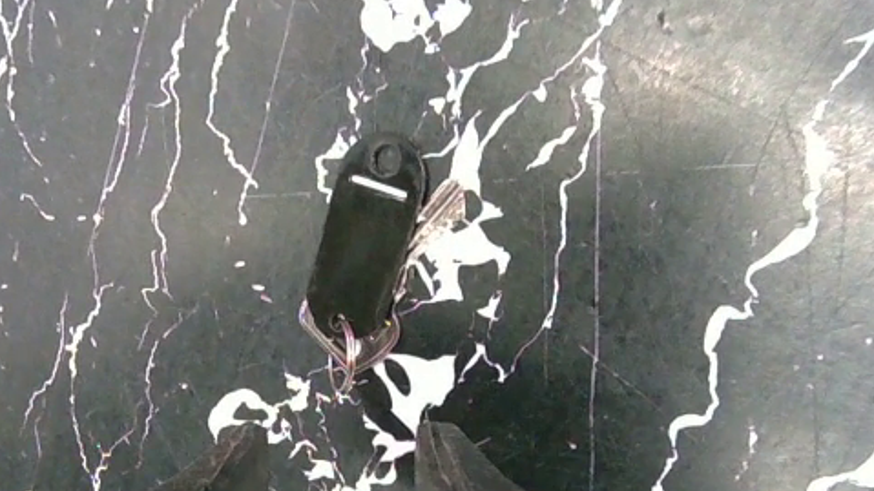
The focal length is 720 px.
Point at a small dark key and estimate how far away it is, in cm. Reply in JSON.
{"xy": [380, 190], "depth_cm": 16.4}
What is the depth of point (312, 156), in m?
0.171
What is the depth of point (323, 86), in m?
0.166
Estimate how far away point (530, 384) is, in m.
0.164
